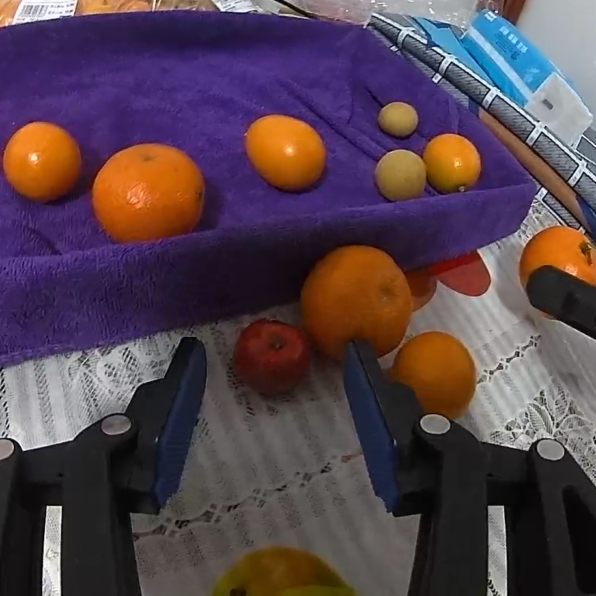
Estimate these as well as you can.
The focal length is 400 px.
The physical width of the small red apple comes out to 2.5 cm.
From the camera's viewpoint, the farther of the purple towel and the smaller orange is the smaller orange.
